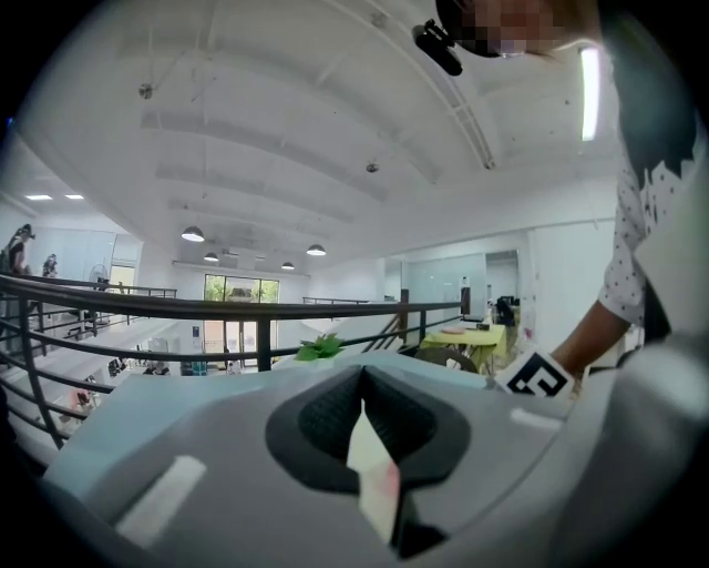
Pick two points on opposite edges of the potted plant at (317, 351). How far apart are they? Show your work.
Actual size ≈ 15.6 cm
Edges: (296, 356), (342, 347)
Size in the image = √((342 − 296)² + (356 − 347)²) = 47 px
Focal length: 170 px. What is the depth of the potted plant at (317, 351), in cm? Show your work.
Depth = focal length × actual size ÷ size in the image = 170 × 15.6 ÷ 47 = 56.4 cm
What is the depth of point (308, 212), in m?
4.961
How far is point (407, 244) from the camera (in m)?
4.146
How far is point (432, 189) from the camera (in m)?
3.554
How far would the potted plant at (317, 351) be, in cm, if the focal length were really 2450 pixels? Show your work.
Depth = focal length × actual size ÷ size in the image = 2450 × 15.6 ÷ 47 = 813.2 cm
